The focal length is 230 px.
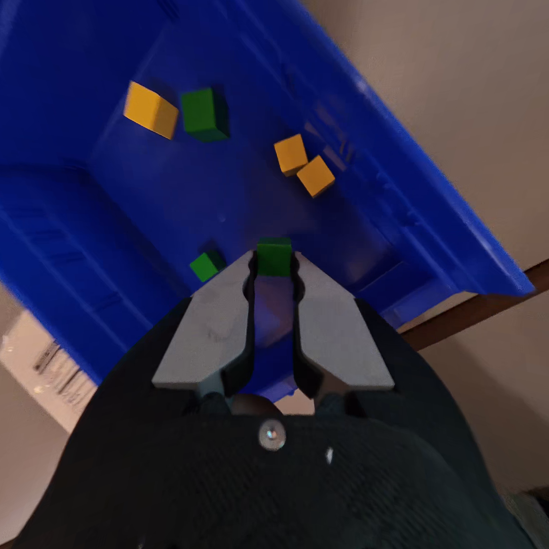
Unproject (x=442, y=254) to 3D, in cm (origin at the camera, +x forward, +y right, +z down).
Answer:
(11.7, 8.5, -1.0)

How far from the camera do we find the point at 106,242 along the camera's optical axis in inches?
8.49

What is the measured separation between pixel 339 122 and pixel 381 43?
108 mm

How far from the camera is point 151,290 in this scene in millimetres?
221

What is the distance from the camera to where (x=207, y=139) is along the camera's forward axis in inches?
7.49

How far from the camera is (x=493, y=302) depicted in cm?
17.7

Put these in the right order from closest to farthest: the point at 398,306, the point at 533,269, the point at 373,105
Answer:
the point at 373,105, the point at 398,306, the point at 533,269

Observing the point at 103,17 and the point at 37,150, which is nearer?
the point at 103,17

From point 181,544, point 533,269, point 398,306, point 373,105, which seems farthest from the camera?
point 533,269

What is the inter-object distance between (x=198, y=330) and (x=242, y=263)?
4.6cm

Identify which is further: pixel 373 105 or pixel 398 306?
pixel 398 306

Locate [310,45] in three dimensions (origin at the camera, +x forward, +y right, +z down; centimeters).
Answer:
(8.5, 1.3, -8.4)

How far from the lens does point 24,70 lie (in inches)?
5.81

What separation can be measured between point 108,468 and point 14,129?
24.5 cm

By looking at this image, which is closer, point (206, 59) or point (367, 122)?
point (367, 122)

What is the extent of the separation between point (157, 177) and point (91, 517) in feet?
0.76

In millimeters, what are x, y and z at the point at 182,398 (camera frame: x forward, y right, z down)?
(60, -24, 32)

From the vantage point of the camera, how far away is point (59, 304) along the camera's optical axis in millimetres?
161

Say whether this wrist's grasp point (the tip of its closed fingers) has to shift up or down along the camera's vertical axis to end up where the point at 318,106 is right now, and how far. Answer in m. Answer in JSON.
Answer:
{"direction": "up", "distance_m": 0.067}

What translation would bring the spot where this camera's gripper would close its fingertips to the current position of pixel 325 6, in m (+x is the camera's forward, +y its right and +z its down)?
(0.005, 0.035, -0.169)

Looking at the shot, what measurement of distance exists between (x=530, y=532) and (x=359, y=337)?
359mm

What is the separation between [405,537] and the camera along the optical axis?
3.7cm

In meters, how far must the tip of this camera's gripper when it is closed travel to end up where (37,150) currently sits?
0.21

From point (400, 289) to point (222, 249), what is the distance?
151 millimetres

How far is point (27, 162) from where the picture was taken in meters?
0.19

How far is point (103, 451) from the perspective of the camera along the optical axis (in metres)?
0.05

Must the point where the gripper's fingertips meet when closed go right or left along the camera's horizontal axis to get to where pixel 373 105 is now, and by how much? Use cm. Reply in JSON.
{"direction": "right", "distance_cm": 3.5}
